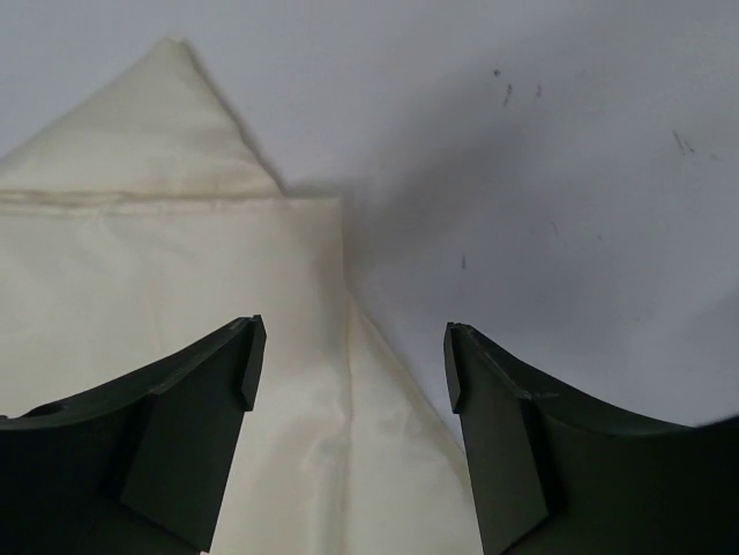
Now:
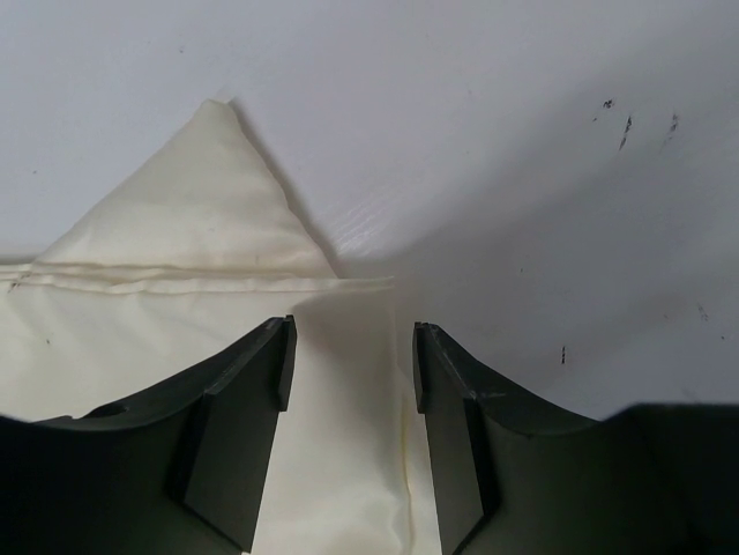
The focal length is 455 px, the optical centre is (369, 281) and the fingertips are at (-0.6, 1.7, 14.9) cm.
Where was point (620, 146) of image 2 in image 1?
[503, 105]
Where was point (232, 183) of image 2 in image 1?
[189, 116]
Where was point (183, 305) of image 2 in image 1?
[150, 225]
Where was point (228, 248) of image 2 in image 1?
[187, 175]
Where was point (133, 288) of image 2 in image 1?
[93, 211]
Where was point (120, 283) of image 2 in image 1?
[78, 207]
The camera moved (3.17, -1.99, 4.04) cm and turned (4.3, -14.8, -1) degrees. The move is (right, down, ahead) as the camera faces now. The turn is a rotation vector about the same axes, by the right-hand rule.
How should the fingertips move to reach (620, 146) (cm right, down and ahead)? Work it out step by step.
Same point in image 1: (503, 105)
Lens distortion: small
Without the rotation = (503, 105) rotated by (-4.3, 14.8, 1) degrees = (642, 129)
Shift in x = 642 - 620 = 22 px
Pixels from centre = 642 - 369 = 273 px
Depth = (focal length · move right - pixels from centre · move ahead) / shift = (455 · 3.17 - 273 · 4.04) / 22 = (1442.35 - 1102.92) / 22 = 339.43 / 22 = 15.4 cm
Right of the camera ≈ 8.6 cm
Down from the camera ≈ -4.7 cm
Offset = (right, down, depth) - fingertips = (8.6, -4.7, 15.4) - (-0.6, 1.7, 14.9) = (9.2, -6.4, 0.5) cm
Is that point where the fingertips would close? no
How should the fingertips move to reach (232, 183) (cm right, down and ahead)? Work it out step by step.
Same point in image 1: (189, 116)
Lens distortion: small
Without the rotation = (189, 116) rotated by (-4.3, 14.8, 1) degrees = (320, 161)
Shift in x = 320 - 232 = 88 px
Pixels from centre = 320 - 369 = -49 px
Depth = (focal length · move right - pixels from centre · move ahead) / shift = (455 · 3.17 - (-49) · 4.04) / 88 = (1442.35 - (-197.96)) / 88 = 1640.31 / 88 = 18.6 cm
Right of the camera = (x - centre x) · depth / focal length = (232 - 369) · 18.6 / 455 = -5.6 cm
Down from the camera = (y - centre y) · depth / focal length = (183 - 281) · 18.6 / 455 = -4.0 cm
Offset = (right, down, depth) - fingertips = (-5.6, -4.0, 18.6) - (-0.6, 1.7, 14.9) = (-5.0, -5.7, 3.7) cm
Is that point where the fingertips would close? no
